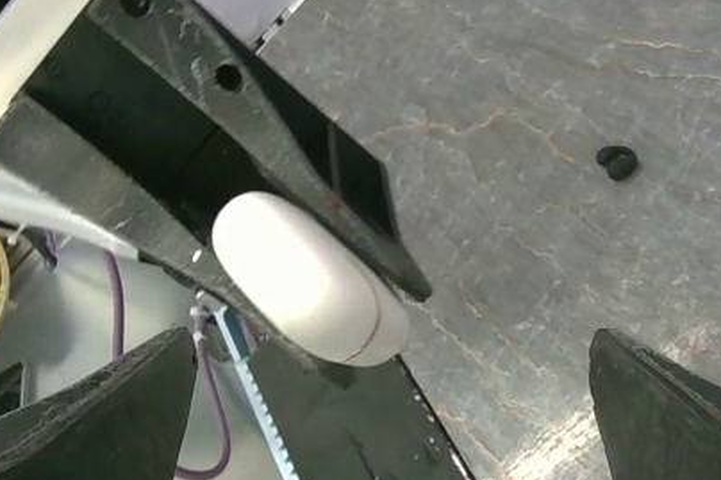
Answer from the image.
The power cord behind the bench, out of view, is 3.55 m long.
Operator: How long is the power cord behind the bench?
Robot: The power cord behind the bench is 3.55 m long.
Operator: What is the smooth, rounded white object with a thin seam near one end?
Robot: Possibly an earbud case
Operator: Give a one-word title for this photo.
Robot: Workbench
Operator: left or right for the case at [300, 281]
Robot: Left.
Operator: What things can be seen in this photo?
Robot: There are dark gripper fingers, a black holder with a rounded white object in it, a small dark item on a grey stone-look surface, and some purple cable.
